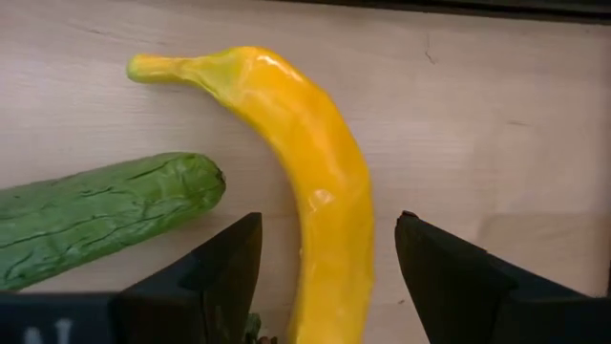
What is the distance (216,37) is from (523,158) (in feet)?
0.549

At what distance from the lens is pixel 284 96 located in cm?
10.6

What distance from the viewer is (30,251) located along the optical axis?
0.104 metres

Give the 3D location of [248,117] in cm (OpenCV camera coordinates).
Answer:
(-2.0, -2.0, 11.0)

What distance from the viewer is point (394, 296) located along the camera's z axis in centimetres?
15.8

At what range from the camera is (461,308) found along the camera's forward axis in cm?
6.8

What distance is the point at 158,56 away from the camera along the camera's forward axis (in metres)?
0.120

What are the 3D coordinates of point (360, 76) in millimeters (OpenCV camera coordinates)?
(27, -45, 145)

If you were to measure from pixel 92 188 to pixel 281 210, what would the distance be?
0.076m

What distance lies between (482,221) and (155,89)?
17.5cm

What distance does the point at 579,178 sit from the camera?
16.8 cm

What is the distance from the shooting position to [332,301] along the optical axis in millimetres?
113

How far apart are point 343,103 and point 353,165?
46mm

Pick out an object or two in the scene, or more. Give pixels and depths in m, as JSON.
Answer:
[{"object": "curved yellow toy banana", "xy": [310, 182], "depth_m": 0.109}]

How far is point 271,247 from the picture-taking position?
14.7 centimetres

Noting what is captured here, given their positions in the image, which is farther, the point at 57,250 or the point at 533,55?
the point at 533,55
